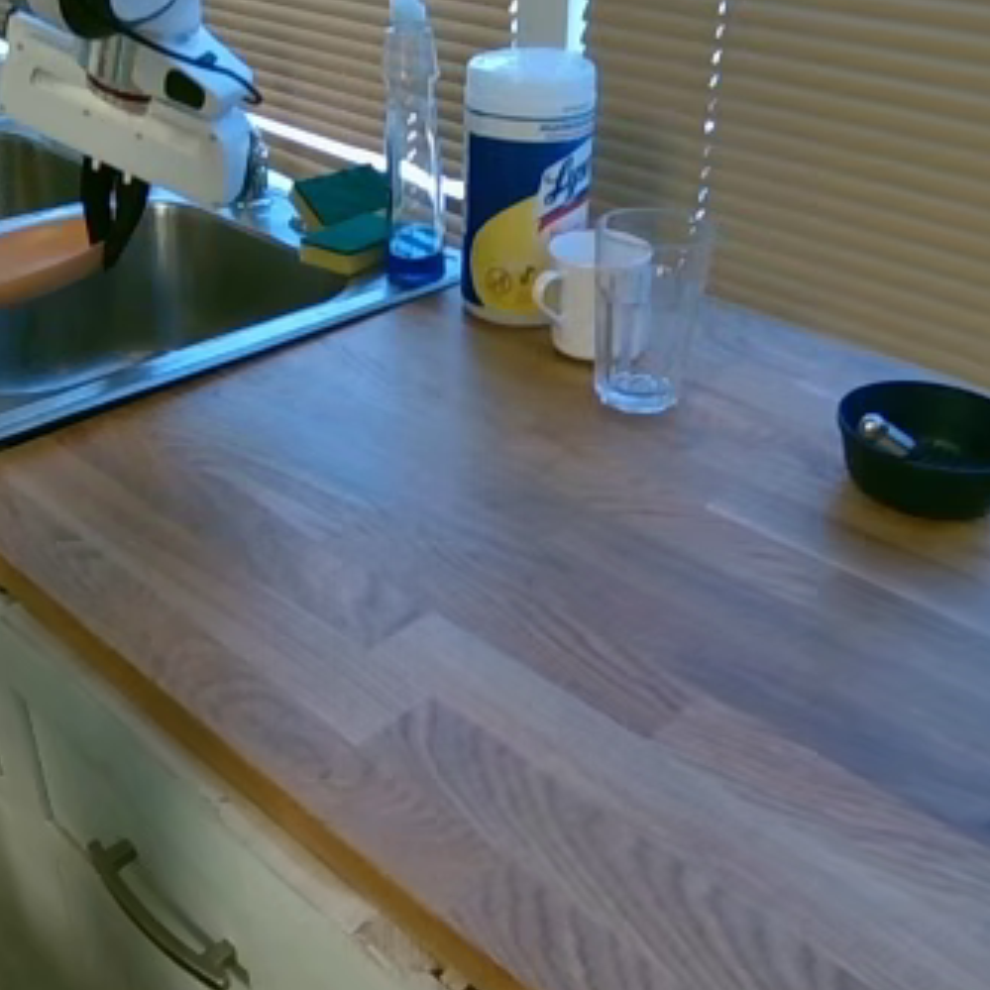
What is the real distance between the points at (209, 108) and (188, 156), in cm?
5.4
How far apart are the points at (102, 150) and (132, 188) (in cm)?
3.6
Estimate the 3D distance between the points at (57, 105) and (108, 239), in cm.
11.1
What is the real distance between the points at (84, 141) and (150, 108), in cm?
6.9
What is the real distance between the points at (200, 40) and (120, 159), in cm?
11.1
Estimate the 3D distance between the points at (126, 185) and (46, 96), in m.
0.09
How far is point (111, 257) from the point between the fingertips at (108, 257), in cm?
1.7
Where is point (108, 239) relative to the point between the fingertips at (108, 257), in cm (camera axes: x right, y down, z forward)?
0.7, -1.0, -2.4
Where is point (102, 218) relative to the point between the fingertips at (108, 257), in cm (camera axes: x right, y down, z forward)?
0.5, -2.5, -3.4
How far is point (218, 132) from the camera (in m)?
0.86
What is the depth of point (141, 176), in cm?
92.2
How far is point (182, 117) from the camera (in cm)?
86.3
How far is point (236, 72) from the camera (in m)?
0.87
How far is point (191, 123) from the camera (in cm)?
86.4
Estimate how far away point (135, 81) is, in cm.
84.6
